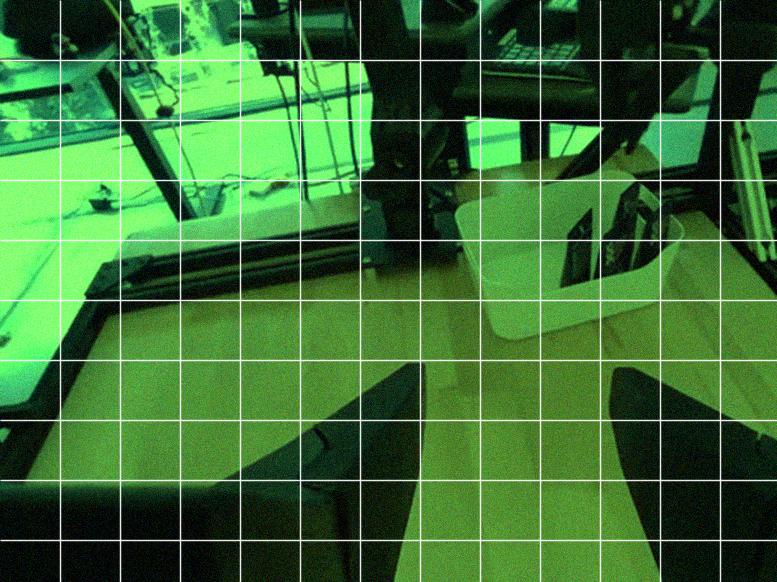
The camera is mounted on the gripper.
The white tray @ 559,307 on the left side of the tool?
No

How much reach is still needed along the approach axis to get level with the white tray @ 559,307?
0.363 m

